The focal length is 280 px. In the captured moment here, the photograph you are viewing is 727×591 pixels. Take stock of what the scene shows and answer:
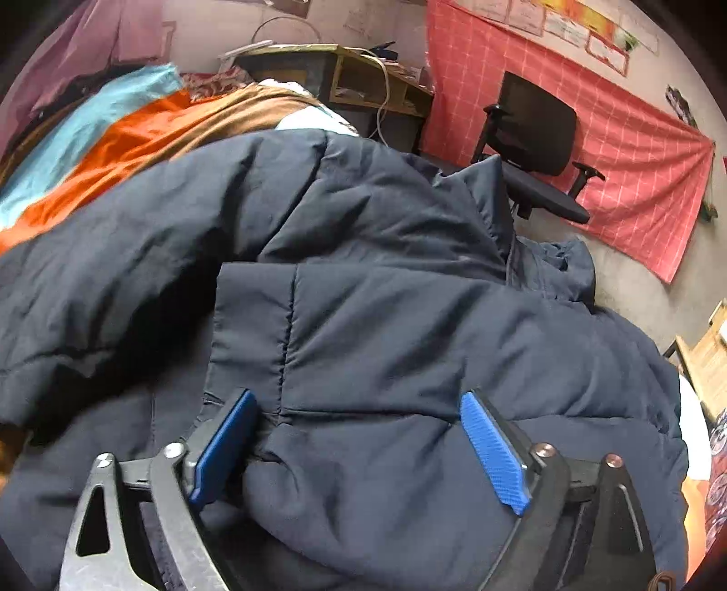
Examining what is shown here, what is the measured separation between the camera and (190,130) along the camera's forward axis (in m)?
0.213

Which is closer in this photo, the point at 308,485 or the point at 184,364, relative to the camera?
the point at 308,485

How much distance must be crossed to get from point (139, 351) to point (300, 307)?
0.257ft

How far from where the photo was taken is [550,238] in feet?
4.273

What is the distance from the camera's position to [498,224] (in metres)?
0.199

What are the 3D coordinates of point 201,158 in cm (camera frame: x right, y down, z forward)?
(-11.5, -11.5, 15.6)

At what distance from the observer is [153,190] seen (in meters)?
0.129

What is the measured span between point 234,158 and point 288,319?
0.132 meters

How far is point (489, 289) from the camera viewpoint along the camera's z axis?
0.138 meters

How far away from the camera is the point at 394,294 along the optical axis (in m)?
0.123

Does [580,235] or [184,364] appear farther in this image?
[580,235]

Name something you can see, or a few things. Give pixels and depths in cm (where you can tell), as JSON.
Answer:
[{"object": "red wall cloth", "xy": [635, 158]}, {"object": "dark navy puffer jacket", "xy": [385, 319], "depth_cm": 12.0}, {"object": "collar", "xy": [486, 204], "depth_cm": 20.4}, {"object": "black office chair", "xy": [536, 145], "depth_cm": 92.5}, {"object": "wooden desk", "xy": [346, 68]}, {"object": "wooden stand", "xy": [708, 363]}]

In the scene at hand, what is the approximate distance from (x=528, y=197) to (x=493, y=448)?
1127 millimetres

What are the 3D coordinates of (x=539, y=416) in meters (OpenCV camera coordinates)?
(0.086, 0.047, 0.108)

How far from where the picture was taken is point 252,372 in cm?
10.7

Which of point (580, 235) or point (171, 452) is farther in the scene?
point (580, 235)

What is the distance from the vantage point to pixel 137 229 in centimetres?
10.7

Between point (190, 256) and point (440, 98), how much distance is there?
1577 mm
